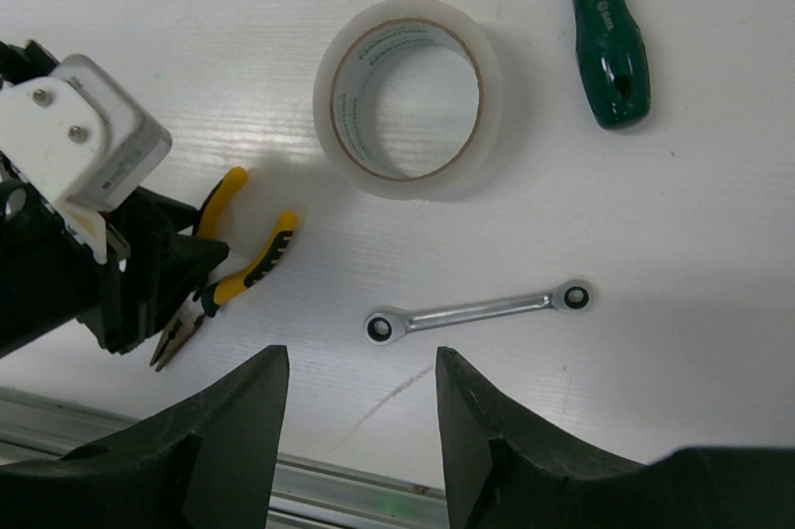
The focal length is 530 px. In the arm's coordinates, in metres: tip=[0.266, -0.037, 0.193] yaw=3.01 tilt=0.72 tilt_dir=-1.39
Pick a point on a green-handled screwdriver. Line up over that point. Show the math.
Green-handled screwdriver: at (610, 43)
Spot straight below the gripper: (449, 270)
Gap right in the image ≈ 0.078 m
Gap up in the image ≈ 0.118 m
Image right, in the arm's axes = (cos(yaw), sin(yaw)) = (cos(3.01), sin(3.01)) = (-0.991, 0.131)
Image up, in the arm's axes = (-sin(yaw), cos(yaw)) = (-0.131, -0.991)
Move = gap right * image right + gap up * image up = 0.078 * (-0.991, 0.131) + 0.118 * (-0.131, -0.991) = (-0.093, -0.107) m
Goal = tip + move = (0.266, -0.037) + (-0.093, -0.107) = (0.173, -0.144) m
Length of the move = sqrt((-0.093)^2 + (-0.107)^2) = 0.142 m
Lined up already (within 0.02 m)? 0.142 >= 0.02, so no
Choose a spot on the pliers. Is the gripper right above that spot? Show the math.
Pliers: at (203, 303)
Spot straight below the gripper: (449, 270)
Gap right in the image ≈ -0.165 m
Gap up in the image ≈ -0.028 m
Image right, in the arm's axes = (cos(yaw), sin(yaw)) = (cos(3.01), sin(3.01)) = (-0.991, 0.131)
Image up, in the arm's axes = (-sin(yaw), cos(yaw)) = (-0.131, -0.991)
Move = gap right * image right + gap up * image up = -0.165 * (-0.991, 0.131) + (-0.028) * (-0.131, -0.991) = (0.167, 0.006) m
Goal = tip + move = (0.266, -0.037) + (0.167, 0.006) = (0.433, -0.031) m
Length of the move = sqrt(0.167^2 + 0.006^2) = 0.167 m
Lined up (within 0.02 m)? 0.167 >= 0.02, so no
